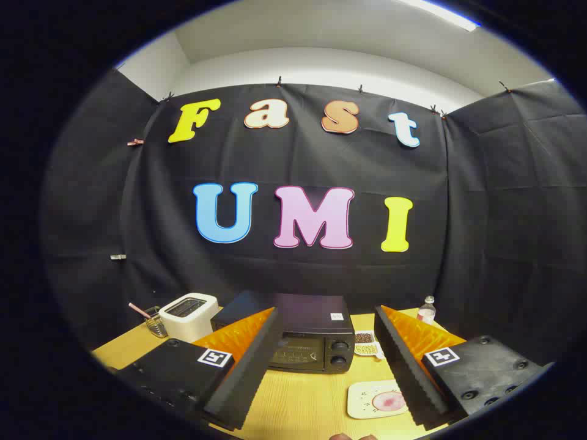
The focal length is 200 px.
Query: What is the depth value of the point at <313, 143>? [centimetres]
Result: ~90.2 centimetres
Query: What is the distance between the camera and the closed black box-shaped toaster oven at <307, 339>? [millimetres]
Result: ~348 millimetres
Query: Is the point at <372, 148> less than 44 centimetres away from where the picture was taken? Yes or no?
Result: no
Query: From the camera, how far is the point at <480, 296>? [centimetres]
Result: ~60.4 centimetres
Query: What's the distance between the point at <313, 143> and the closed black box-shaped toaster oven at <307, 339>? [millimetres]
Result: ~900 millimetres
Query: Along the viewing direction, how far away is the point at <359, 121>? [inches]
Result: ~36.3 inches
